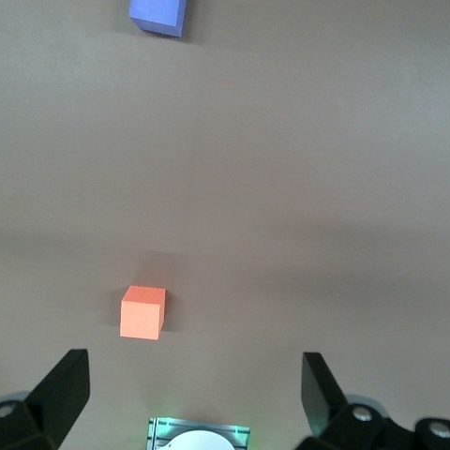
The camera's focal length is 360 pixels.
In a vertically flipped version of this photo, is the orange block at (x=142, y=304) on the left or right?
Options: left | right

left

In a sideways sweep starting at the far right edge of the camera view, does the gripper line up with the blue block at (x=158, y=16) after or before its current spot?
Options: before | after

after

